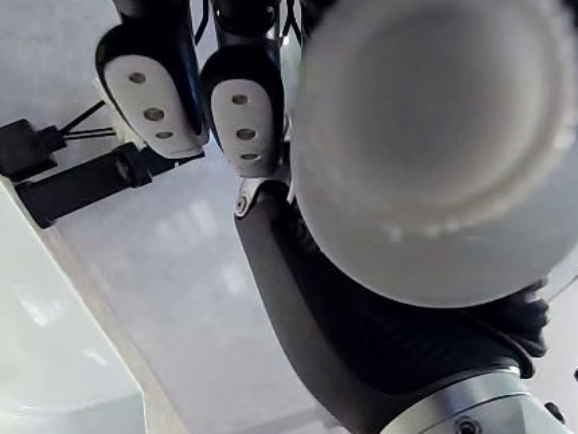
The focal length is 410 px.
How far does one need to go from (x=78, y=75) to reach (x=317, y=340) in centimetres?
46.5

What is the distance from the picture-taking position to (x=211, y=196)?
0.551m

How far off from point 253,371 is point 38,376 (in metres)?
0.299

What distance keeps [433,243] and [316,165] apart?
2.4cm

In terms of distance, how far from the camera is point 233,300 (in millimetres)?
584

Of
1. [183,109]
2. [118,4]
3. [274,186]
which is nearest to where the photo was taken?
[118,4]

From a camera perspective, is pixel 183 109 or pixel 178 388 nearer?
pixel 183 109

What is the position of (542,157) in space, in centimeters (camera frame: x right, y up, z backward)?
(3.5, 0.8, -5.2)

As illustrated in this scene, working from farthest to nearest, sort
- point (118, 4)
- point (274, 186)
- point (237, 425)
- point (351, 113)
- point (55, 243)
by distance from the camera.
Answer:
point (237, 425) → point (55, 243) → point (274, 186) → point (118, 4) → point (351, 113)

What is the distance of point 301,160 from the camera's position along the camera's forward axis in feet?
0.231

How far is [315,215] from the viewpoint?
0.247ft

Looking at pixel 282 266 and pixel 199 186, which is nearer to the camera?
pixel 282 266

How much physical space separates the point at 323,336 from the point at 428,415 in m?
0.043

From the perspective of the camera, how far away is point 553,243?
6.2 centimetres

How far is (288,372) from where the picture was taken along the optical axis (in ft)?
2.079

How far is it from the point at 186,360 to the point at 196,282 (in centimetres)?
10.4

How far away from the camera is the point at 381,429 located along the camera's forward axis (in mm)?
142

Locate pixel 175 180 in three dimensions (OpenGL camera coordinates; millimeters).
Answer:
(-140, 47, -532)

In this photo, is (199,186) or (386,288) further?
(199,186)

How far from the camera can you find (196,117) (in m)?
0.121

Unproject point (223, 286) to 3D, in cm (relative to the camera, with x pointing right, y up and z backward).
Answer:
(-8.5, -9.3, -57.7)

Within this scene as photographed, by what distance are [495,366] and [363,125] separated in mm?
116

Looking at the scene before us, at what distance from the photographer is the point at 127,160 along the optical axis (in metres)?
0.423
